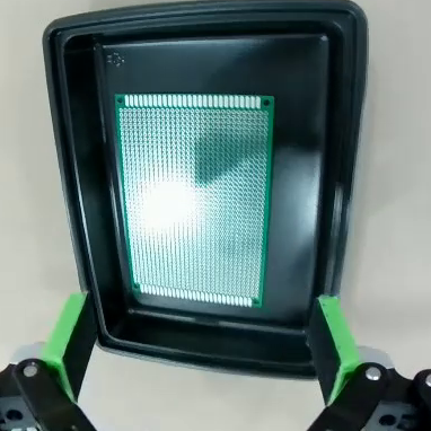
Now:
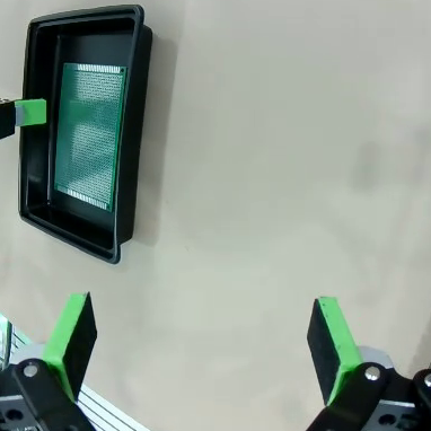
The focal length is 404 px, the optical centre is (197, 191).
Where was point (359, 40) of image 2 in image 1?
out of view
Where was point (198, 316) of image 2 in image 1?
hidden
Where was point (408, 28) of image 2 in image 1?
out of view
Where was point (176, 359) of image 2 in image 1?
hidden
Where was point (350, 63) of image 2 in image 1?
out of view
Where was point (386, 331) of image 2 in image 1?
out of view
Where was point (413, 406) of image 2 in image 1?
on the gripper
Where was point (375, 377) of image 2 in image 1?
on the gripper
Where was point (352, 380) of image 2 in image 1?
on the gripper
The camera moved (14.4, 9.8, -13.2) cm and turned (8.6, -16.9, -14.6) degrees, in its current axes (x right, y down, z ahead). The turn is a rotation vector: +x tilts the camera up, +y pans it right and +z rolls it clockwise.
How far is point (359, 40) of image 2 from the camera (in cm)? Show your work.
In image 1: out of view, so can't triangulate
Estimated depth ≈ 20.8 cm
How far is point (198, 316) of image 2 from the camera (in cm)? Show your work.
In image 1: hidden, so can't triangulate
Estimated depth ≈ 29.7 cm
